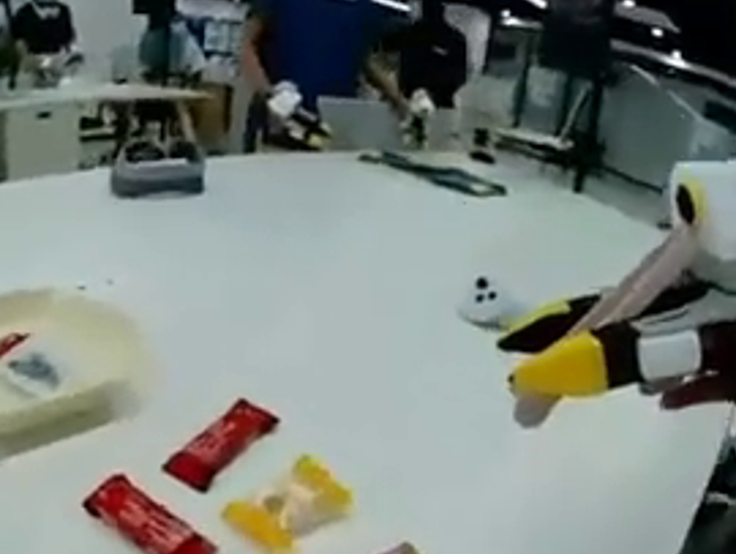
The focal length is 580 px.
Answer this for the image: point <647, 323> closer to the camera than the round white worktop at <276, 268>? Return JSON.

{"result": true}

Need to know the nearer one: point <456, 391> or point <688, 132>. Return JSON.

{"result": "point <456, 391>"}

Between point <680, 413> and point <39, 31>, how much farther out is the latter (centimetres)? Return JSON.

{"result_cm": 273.9}

